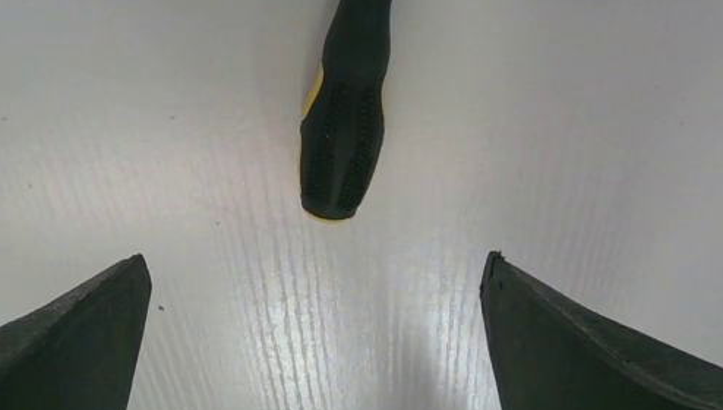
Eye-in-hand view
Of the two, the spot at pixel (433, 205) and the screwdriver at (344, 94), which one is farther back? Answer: The spot at pixel (433, 205).
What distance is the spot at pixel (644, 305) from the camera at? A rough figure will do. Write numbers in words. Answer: Twenty-six centimetres.
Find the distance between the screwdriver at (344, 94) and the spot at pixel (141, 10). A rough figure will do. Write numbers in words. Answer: Seven centimetres.
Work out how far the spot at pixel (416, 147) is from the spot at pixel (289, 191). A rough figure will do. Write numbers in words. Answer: Five centimetres.
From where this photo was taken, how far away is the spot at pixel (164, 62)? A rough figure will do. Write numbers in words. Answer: Nineteen centimetres.
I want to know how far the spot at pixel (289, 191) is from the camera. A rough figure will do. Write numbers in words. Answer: Twenty-two centimetres.
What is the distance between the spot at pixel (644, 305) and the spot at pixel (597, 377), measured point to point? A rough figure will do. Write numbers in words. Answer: Eighteen centimetres.
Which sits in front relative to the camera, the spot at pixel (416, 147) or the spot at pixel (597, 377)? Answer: The spot at pixel (597, 377).
